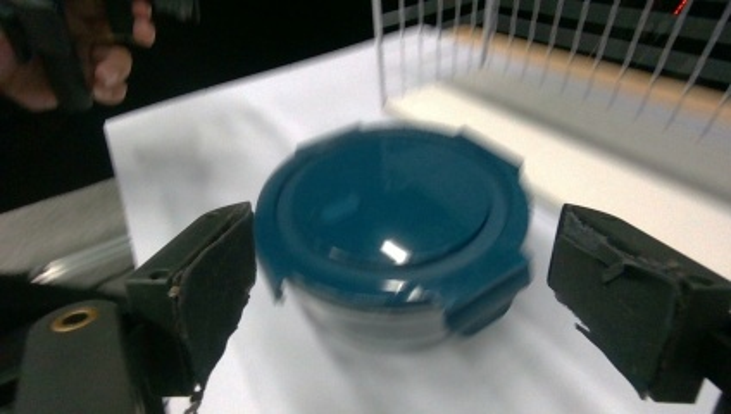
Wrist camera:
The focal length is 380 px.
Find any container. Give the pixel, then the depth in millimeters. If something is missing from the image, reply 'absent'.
(392,233), 180 mm
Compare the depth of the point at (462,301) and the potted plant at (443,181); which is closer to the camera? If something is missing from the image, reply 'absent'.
absent
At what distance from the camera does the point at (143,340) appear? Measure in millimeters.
Its depth is about 62 mm.
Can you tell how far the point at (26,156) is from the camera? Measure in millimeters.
Somewhere near 1115 mm.
